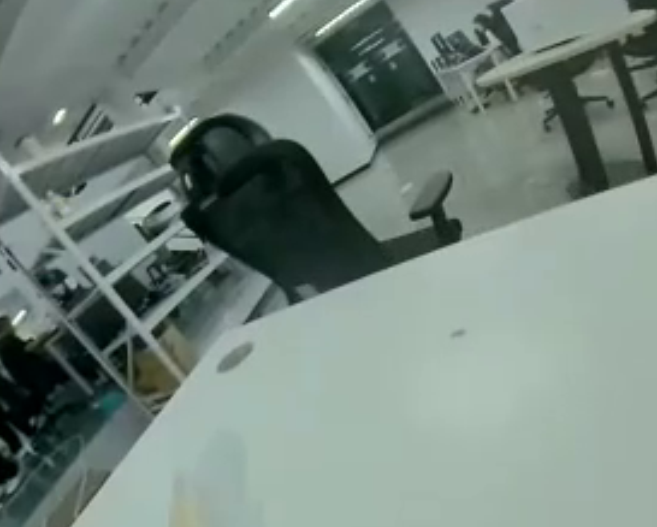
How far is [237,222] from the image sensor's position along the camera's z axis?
95.5 cm

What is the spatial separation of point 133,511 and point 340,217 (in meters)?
0.753

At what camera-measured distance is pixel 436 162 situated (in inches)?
166.33

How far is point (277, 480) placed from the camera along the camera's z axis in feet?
0.718

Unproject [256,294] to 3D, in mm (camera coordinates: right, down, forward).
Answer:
(-585, 247, 3057)

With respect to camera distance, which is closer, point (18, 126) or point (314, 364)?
point (314, 364)

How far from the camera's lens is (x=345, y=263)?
0.974m

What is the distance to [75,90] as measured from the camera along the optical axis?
3154 millimetres

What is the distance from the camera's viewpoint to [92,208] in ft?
6.543

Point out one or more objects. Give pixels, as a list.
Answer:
- table (650, 371)

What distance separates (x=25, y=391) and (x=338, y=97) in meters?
6.199

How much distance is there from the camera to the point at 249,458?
0.832 ft

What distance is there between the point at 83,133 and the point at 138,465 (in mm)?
4335

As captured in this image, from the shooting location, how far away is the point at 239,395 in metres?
0.353

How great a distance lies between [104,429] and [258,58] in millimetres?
5778

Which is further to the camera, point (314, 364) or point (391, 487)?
point (314, 364)

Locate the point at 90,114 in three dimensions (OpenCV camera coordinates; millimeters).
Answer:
(-2376, -1803, 3492)

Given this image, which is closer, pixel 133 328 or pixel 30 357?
pixel 133 328
